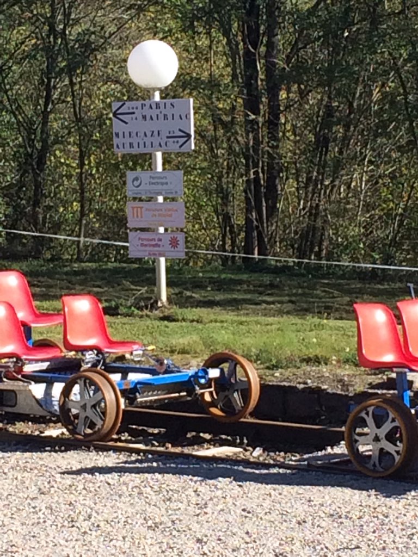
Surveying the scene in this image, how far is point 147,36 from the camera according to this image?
2519cm

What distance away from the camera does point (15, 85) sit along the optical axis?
26344 millimetres

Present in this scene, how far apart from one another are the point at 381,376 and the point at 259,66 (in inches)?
534

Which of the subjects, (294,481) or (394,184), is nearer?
(294,481)

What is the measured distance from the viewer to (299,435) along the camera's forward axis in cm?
928

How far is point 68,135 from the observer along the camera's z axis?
86.8ft

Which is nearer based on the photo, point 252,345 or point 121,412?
point 121,412

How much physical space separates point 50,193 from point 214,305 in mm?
12200

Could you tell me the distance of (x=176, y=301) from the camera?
16875 mm

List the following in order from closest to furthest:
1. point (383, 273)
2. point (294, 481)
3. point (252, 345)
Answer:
point (294, 481) < point (252, 345) < point (383, 273)

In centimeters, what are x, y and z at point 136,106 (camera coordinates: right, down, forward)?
(-94, -224, 1502)

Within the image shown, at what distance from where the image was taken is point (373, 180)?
2391 centimetres

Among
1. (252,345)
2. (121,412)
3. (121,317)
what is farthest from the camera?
(121,317)

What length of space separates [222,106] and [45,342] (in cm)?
1311

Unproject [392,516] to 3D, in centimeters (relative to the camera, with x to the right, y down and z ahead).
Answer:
(102, 133, 644)

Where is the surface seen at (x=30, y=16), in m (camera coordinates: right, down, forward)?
(-3.85, -5.65, 24.91)

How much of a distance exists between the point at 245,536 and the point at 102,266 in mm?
16444

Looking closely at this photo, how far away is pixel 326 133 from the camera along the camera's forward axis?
23172mm

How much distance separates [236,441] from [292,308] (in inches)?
267

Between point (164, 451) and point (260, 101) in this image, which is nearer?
point (164, 451)

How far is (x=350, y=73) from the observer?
69.8 ft

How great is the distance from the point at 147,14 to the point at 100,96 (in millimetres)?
2913

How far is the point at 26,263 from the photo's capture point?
76.6 feet
